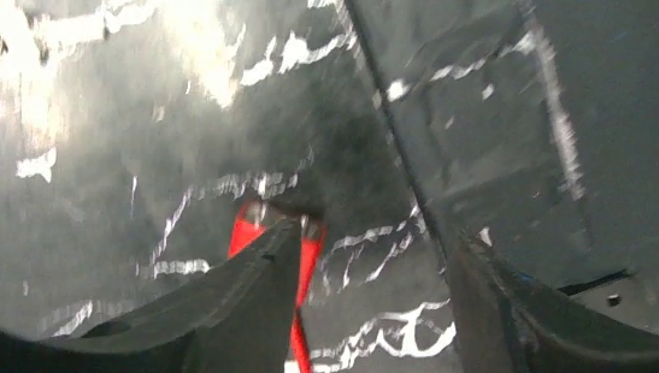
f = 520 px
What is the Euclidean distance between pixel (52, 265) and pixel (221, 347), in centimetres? approximately 17.3 cm
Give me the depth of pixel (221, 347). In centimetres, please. approximately 8.1 cm
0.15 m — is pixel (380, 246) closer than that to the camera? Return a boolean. false
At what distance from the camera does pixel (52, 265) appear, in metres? approximately 0.224 m
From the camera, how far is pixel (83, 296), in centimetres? approximately 22.9 cm
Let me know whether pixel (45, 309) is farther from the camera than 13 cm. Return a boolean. true
